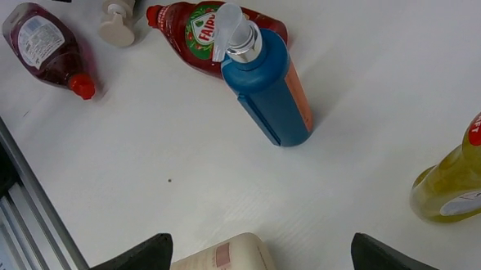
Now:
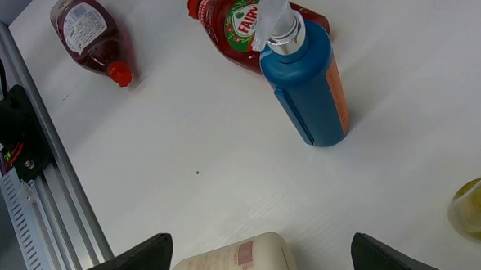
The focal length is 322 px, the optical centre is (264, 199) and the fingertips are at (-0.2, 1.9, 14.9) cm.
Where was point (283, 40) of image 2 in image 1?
[241, 49]
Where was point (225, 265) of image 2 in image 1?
[204, 268]
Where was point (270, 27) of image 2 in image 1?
[228, 38]
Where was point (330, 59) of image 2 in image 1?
[287, 64]
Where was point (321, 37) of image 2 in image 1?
[277, 44]
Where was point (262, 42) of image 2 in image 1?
[222, 52]
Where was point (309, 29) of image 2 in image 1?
[266, 37]
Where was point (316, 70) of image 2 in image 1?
[276, 76]
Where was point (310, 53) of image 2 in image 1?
[268, 60]
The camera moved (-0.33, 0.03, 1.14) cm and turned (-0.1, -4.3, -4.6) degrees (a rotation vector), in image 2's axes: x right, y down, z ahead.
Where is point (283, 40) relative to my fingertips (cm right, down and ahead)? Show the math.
Same point in image 1: (241, 49)
Lens distortion: small
Without the rotation = (241, 49) rotated by (0.1, 4.3, 4.6) degrees = (277, 48)
Disparity in y = 48 - 40 = 8 px, too small to triangulate
Depth by eye ≈ 21.2 cm
Right of the camera = (x - centre x) * depth / focal length = (283 - 264) * 21.2 / 322 = 1.3 cm
Down from the camera = (y - centre y) * depth / focal length = (40 - 199) * 21.2 / 322 = -10.5 cm
Offset = (right, down, depth) - fingertips = (1.3, -10.5, 21.2) - (-0.2, 1.9, 14.9) = (1.5, -12.4, 6.3) cm
Is that point where the fingertips would close? no
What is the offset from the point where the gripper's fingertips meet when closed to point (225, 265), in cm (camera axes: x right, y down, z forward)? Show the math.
Same point in image 1: (204, 268)
Lens distortion: small
Without the rotation = (204, 268) rotated by (0.1, 4.3, 4.6) degrees = (223, 263)
Disparity in x = 223 - 225 = -2 px, too small to triangulate
Depth by eye ≈ 28.7 cm
Right of the camera = (x - centre x) * depth / focal length = (225 - 264) * 28.7 / 322 = -3.5 cm
Down from the camera = (y - centre y) * depth / focal length = (265 - 199) * 28.7 / 322 = 5.9 cm
Offset = (right, down, depth) - fingertips = (-3.5, 5.9, 28.7) - (-0.2, 1.9, 14.9) = (-3.3, 4.0, 13.8) cm
Is that point where the fingertips would close? no
